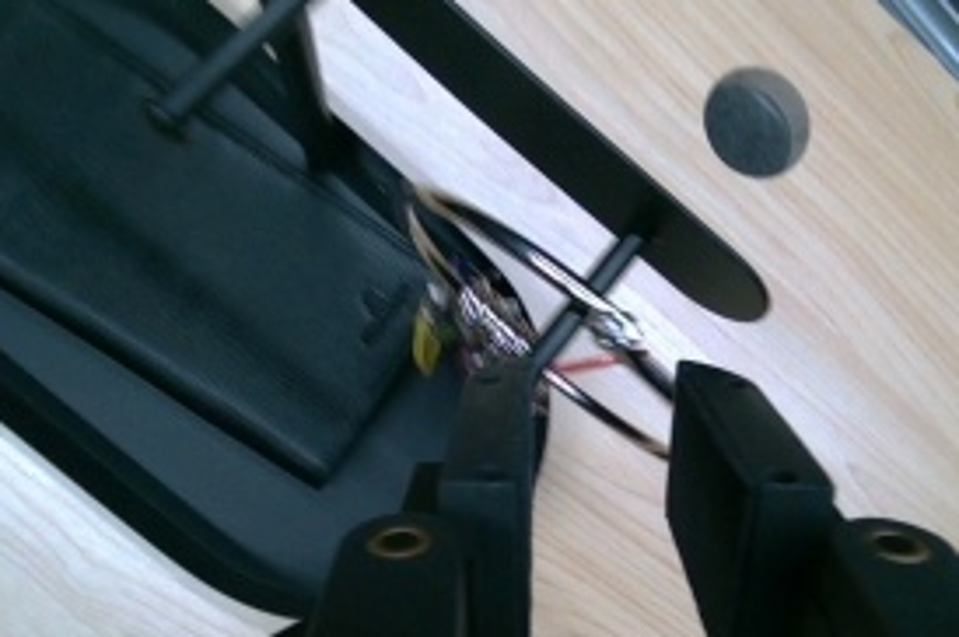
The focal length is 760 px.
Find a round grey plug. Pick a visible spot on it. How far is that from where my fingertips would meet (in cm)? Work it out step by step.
Where the fingertips would meet: at (601, 443), depth ≈ 11.2 cm
Round grey plug: at (757, 124), depth ≈ 33.4 cm
Ahead = object depth - fingertip depth = 33.4 - 11.2 = 22.2 cm
Right of the fingertips ≈ 8.6 cm
Down from the fingertips ≈ -12.7 cm
Total distance = sqrt(ahead^2 + right^2 + down^2) = sqrt(22.2^2 + 8.6^2 + (-12.7)^2) = 27.0 cm
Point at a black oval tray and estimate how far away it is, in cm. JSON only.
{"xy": [64, 467], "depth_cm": 28.0}
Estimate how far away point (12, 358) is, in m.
0.277
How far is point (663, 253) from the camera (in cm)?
13.3
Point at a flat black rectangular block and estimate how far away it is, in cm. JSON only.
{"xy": [117, 225], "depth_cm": 28.6}
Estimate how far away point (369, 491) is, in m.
0.297
